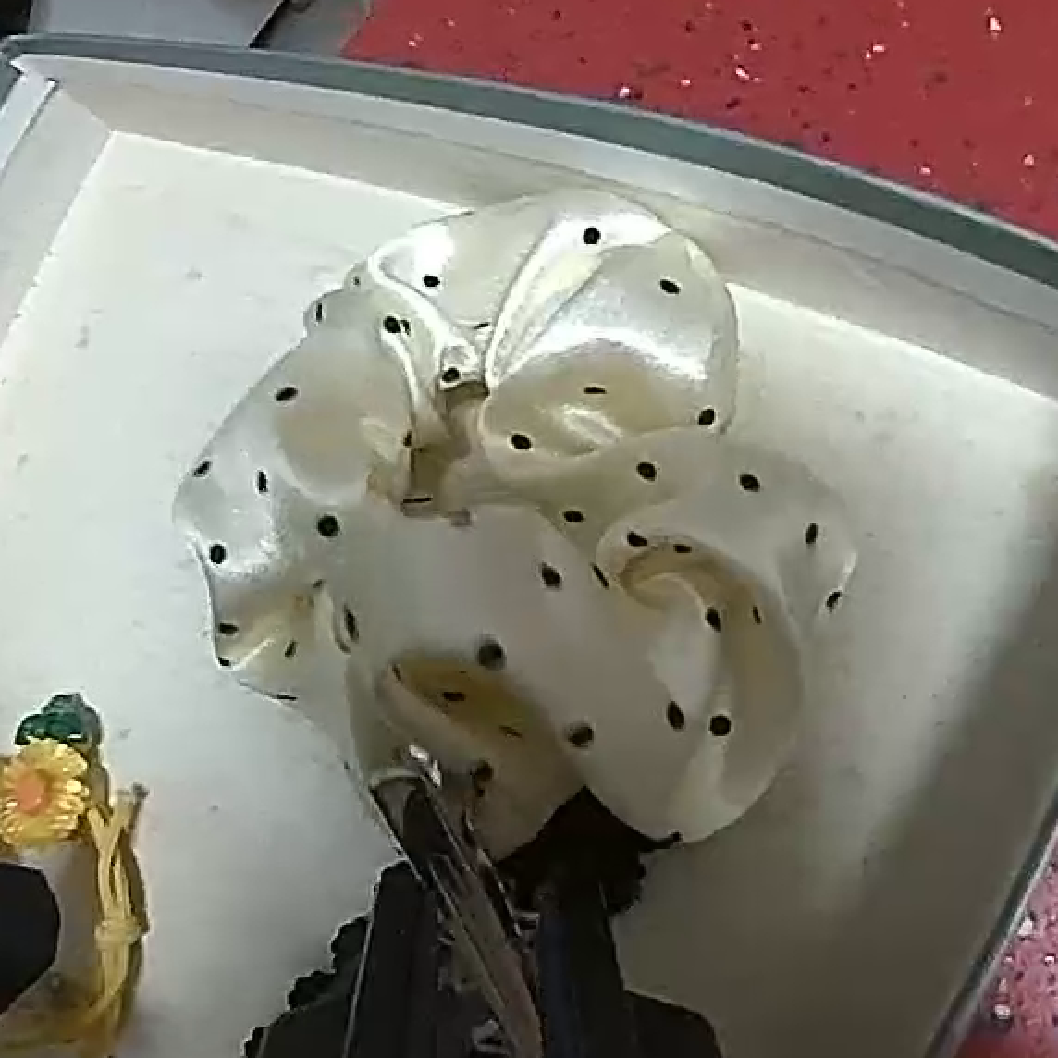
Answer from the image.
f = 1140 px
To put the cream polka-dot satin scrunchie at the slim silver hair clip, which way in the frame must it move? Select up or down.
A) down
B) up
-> A
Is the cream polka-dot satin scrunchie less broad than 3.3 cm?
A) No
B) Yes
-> A
